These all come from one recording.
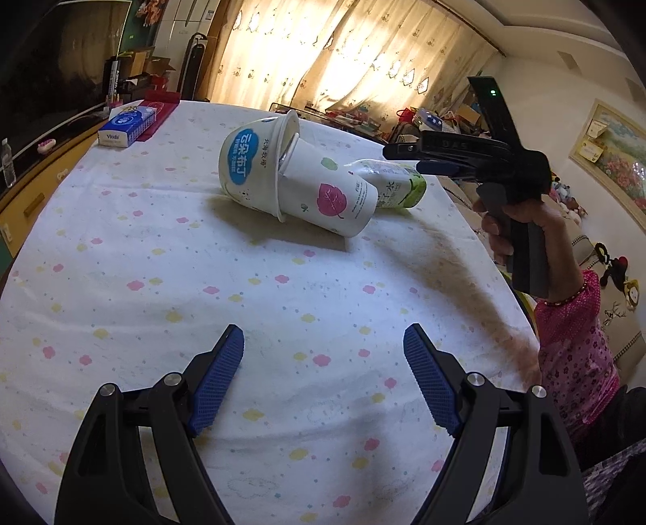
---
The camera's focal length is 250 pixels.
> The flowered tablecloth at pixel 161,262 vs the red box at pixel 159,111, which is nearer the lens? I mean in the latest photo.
The flowered tablecloth
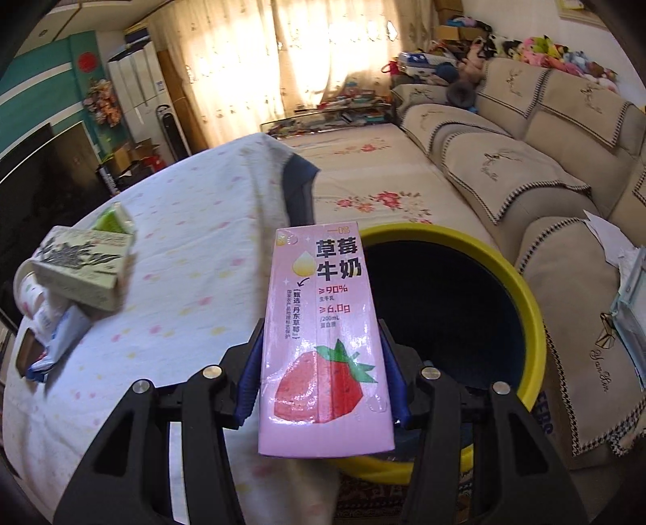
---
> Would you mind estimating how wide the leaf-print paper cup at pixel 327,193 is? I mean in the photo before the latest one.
Roughly 0.049 meters
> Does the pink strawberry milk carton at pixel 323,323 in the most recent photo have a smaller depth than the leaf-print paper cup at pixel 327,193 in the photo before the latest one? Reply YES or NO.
YES
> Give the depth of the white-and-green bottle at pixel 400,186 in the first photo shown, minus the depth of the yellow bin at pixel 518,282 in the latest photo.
0.110 meters
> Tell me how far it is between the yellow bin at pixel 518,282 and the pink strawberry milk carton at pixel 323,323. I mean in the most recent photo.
Roughly 0.191 meters
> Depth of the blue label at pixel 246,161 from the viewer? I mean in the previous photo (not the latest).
Roughly 0.160 meters
